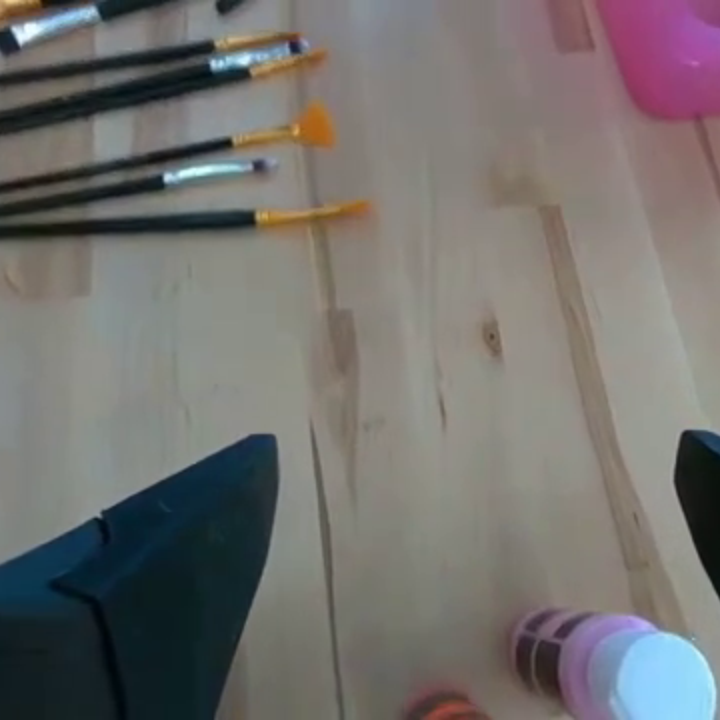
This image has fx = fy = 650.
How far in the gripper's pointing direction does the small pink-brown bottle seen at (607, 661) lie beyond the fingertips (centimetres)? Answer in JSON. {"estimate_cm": 3.6}
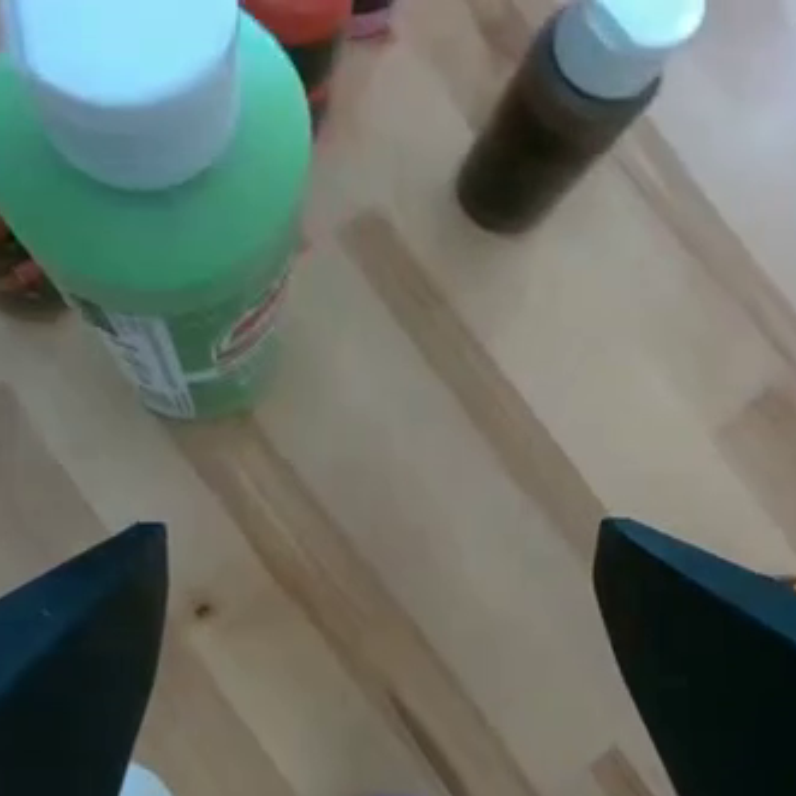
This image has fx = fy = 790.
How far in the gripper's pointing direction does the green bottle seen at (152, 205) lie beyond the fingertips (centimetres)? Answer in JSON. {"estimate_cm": 1.6}
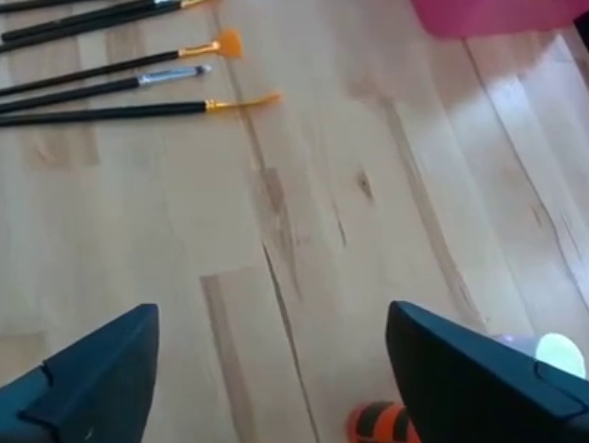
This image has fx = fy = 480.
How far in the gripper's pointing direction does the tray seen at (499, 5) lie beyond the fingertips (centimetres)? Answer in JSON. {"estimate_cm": 30.8}
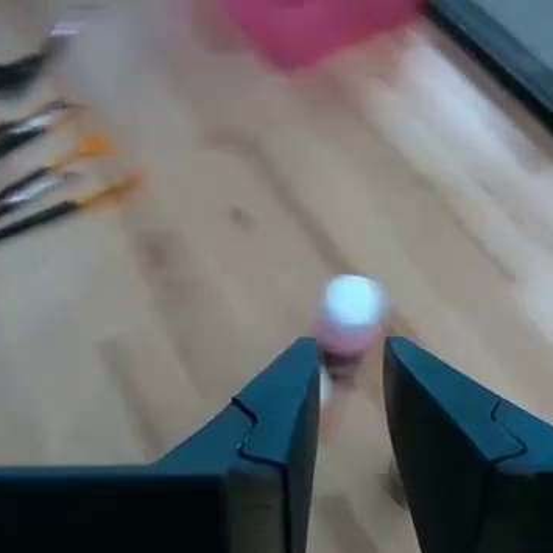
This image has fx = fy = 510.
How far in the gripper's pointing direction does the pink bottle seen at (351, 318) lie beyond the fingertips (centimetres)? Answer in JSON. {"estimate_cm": 12.3}
